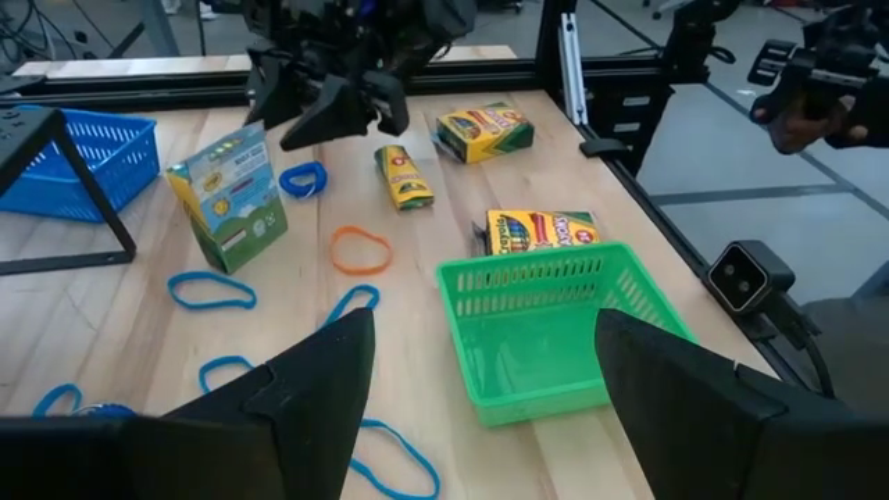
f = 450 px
Sideways adjustment for the green basket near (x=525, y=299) (centimetres)?
=> 5.1cm right.
How far ahead along the tool axis is the yellow crayon box near (x=482, y=132) from the TCP (centimetres)?
=> 44.8cm.
40cm forward along the gripper axis — would that still leave it short of the green basket?
=> Nope.
For alignment with the yellow crayon box near (x=482, y=132), how much vertical motion in the tool frame does the gripper need (centimetres)?
=> 0.9cm up.
